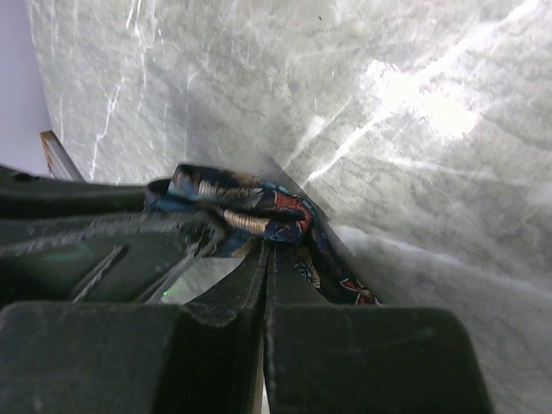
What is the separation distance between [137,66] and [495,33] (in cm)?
19.5

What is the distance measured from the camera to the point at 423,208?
0.104m

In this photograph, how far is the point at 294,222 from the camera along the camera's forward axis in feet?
0.439

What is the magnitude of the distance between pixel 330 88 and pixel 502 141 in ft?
0.176

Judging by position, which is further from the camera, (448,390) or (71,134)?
(71,134)

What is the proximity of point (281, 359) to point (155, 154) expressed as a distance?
0.740ft

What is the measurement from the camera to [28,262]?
114 millimetres

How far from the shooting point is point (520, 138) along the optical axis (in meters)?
0.080

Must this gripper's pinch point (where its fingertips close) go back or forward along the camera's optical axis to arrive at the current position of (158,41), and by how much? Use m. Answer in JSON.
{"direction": "forward", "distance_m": 0.030}

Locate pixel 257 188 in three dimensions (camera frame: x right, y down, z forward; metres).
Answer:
(-0.010, -0.006, 0.131)

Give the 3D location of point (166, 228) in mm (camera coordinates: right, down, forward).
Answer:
(-42, 9, 121)

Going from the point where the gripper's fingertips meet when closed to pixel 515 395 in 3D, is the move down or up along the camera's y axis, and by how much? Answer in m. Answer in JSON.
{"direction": "down", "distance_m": 0.040}

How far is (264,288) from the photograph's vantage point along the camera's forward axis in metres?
0.093

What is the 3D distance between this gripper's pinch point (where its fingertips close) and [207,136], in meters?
0.070

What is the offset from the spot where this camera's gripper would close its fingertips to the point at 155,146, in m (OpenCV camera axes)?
(-0.080, -0.058, 0.079)

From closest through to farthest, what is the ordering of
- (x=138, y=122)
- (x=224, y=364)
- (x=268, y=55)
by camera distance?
(x=224, y=364) < (x=268, y=55) < (x=138, y=122)

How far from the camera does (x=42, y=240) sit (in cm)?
11.2

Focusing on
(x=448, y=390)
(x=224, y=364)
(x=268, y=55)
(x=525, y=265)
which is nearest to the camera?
(x=448, y=390)

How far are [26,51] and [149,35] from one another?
312 millimetres

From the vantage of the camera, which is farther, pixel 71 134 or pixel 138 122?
pixel 71 134

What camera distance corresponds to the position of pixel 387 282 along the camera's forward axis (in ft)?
0.409

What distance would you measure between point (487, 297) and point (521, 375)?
0.026 m

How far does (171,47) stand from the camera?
17.2 centimetres

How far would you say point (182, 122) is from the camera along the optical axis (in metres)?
0.191

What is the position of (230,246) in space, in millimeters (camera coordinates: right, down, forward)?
(-21, 17, 140)

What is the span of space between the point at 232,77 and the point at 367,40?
0.222 feet

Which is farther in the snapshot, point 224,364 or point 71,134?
point 71,134
